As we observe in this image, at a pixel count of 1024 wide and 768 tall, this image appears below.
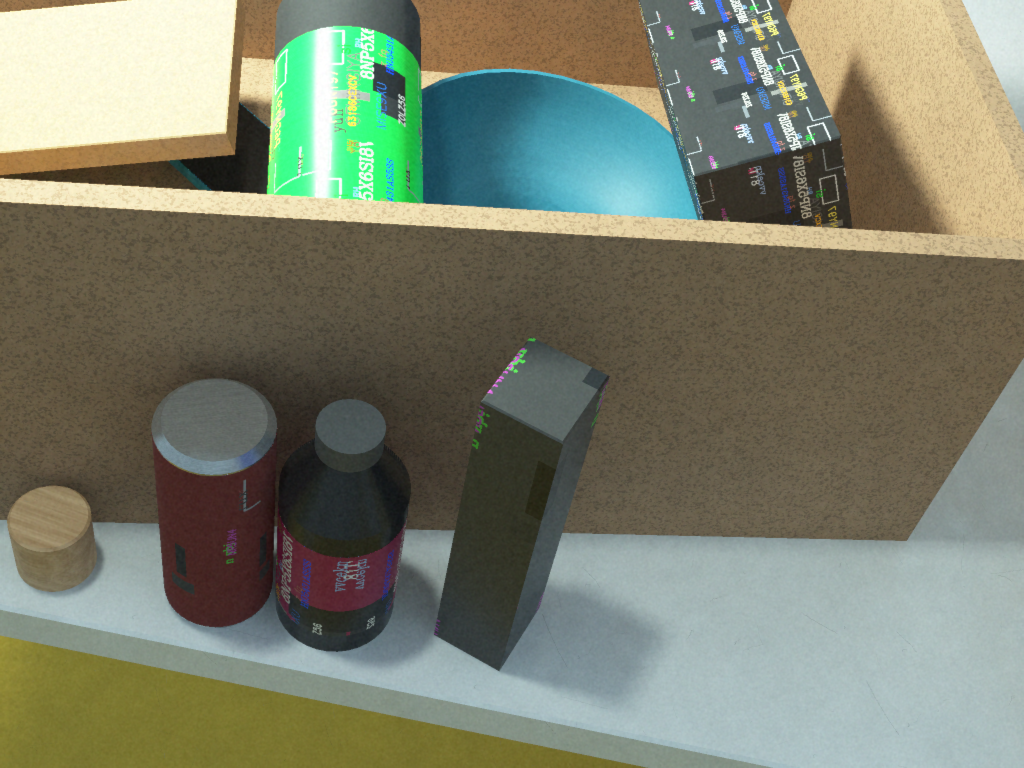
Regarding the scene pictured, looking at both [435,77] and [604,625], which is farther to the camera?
[435,77]

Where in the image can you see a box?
(517, 498)

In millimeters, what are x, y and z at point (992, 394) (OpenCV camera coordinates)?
(235, 5, 687)

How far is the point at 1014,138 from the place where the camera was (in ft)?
2.20

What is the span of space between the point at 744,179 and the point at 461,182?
0.674 ft

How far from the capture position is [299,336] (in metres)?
0.62

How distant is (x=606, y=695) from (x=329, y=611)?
0.14 m

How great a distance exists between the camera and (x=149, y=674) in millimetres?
1657

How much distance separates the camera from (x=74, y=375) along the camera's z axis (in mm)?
629

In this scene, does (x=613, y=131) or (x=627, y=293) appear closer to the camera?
(x=627, y=293)

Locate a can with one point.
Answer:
(216, 499)

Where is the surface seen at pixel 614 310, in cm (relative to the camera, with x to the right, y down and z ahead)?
(4.5, -3.3, 62.1)

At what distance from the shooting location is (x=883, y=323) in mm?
640

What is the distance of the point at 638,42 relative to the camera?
38.70 inches

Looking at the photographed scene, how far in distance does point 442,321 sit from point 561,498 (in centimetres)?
9.4

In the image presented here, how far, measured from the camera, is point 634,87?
101.2cm

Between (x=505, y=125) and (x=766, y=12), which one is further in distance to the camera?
(x=505, y=125)

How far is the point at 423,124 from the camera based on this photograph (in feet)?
2.61

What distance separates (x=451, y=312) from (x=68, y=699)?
118.7 cm
